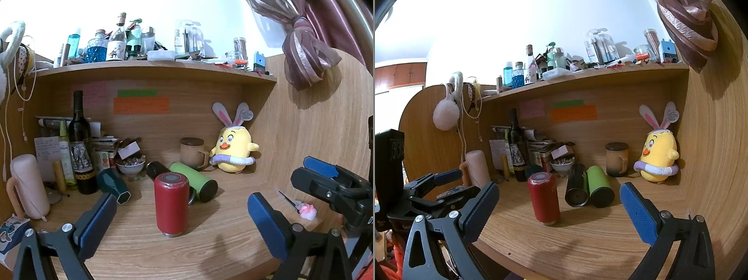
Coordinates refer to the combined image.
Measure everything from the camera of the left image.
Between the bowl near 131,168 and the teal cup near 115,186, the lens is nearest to the teal cup.
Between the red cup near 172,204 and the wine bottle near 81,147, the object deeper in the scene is the wine bottle.
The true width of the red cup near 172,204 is 56 millimetres.
